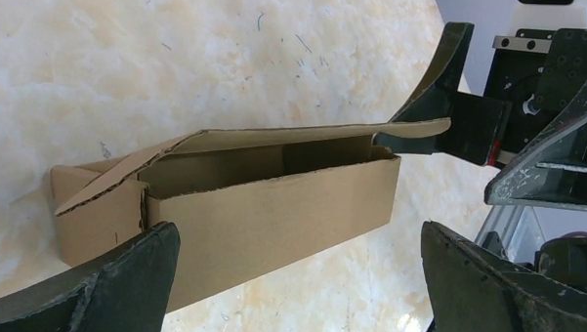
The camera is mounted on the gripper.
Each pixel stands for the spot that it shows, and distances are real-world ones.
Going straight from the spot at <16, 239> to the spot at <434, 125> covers 0.266 metres.
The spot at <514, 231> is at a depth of 0.696 metres.
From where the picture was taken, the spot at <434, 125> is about 0.303 metres away.
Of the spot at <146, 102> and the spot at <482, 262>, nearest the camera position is the spot at <482, 262>.
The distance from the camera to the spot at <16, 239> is 0.210 metres.
